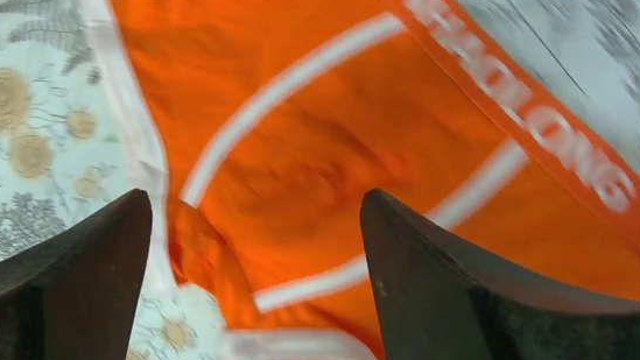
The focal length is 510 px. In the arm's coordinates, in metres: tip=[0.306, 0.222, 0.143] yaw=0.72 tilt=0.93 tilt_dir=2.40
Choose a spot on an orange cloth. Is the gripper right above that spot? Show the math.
Orange cloth: pixel (313, 85)
Where the gripper would land: (292, 182)
Error right in the picture ~ 0.012 m
Error up in the picture ~ 0.053 m
Picture right, in the arm's axes = (cos(yaw), sin(yaw)) = (cos(0.72), sin(0.72)) = (0.752, 0.659)
Picture up, in the arm's axes = (-sin(yaw), cos(yaw)) = (-0.659, 0.752)
Move = error right * picture right + error up * picture up = 0.012 * (0.752, 0.659) + 0.053 * (-0.659, 0.752) = (-0.026, 0.048) m
Target = tip + move = (0.306, 0.222) + (-0.026, 0.048) = (0.280, 0.270) m
Distance to move = sqrt((-0.026)**2 + 0.048**2) = 0.055 m
Lined up (within 0.02 m)? 0.055 >= 0.02, so no
